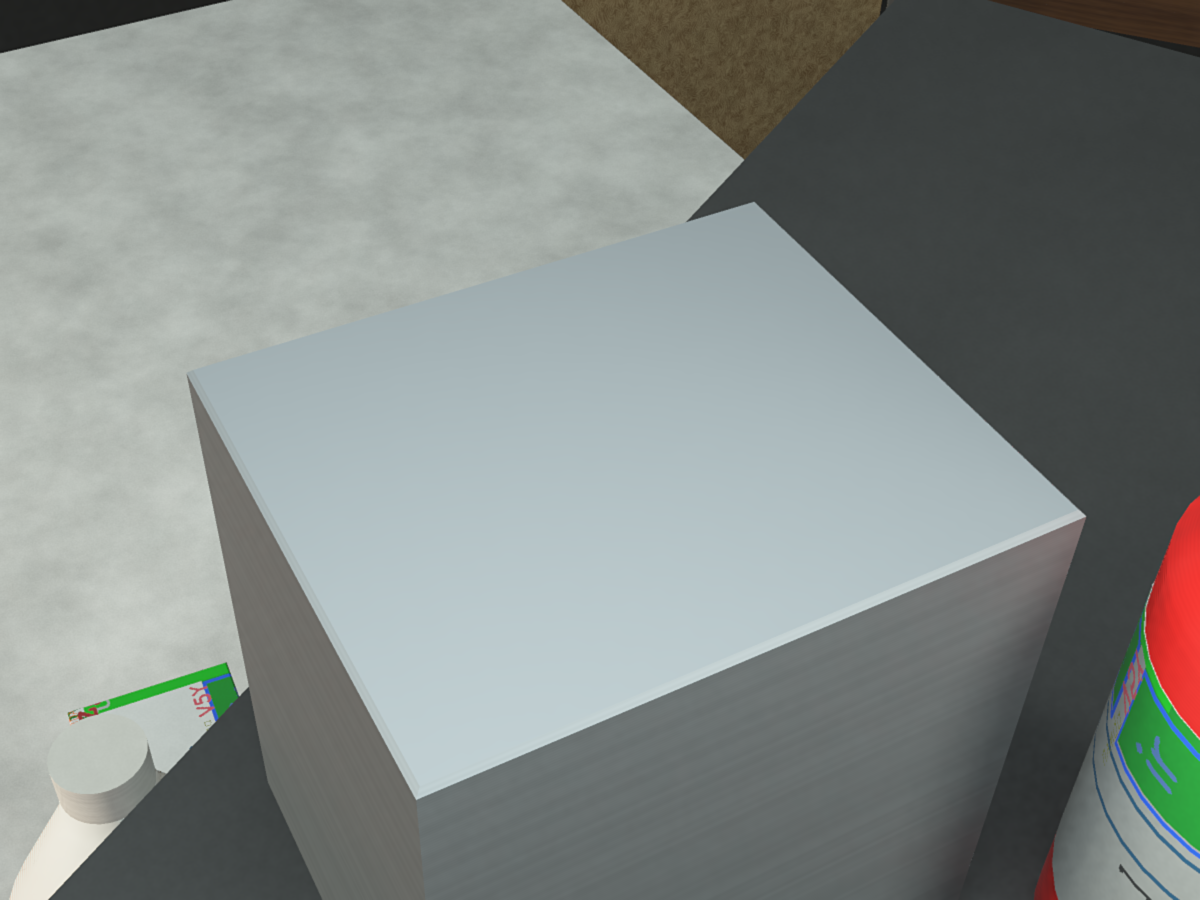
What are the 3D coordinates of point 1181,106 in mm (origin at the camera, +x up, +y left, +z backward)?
(95, -162, -441)

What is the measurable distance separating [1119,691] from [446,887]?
99 millimetres

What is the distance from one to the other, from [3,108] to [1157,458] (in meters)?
1.214

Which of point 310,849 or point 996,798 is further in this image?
point 996,798

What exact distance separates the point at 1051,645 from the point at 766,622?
0.138 metres

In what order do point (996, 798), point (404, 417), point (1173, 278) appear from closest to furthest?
point (404, 417) → point (996, 798) → point (1173, 278)

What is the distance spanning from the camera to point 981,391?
35.0cm

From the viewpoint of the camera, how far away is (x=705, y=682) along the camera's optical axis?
173 millimetres

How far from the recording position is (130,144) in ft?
4.275

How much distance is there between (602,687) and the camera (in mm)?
170

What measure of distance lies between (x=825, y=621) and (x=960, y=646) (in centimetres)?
2.8

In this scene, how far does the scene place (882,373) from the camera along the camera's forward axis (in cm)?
21.0

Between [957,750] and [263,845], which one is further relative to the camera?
[263,845]

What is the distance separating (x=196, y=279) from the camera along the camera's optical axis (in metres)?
1.173

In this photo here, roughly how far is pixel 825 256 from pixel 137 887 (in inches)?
8.57

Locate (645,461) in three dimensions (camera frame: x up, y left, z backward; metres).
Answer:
(-0.001, -0.006, -0.196)

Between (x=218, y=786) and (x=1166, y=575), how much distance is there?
0.158 metres

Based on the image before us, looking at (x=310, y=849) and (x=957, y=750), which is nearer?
(x=957, y=750)

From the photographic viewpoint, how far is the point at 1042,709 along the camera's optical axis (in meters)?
0.286

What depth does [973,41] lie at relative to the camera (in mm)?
465

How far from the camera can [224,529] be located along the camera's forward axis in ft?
0.726

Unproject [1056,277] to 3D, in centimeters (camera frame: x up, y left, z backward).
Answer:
(4.1, -11.0, -38.2)

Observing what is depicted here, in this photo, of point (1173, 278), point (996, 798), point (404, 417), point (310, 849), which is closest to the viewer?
point (404, 417)
